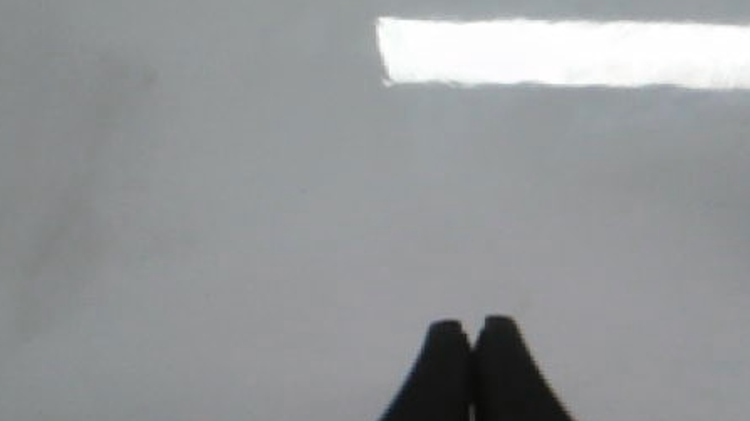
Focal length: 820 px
gripper to the whiteboard at column 212, row 213: go left or go right?
1) right
2) left
Answer: 2
Find the distance between the whiteboard at column 212, row 213 and the camera.
1) 30.5 centimetres
2) 57.1 centimetres
Answer: 1
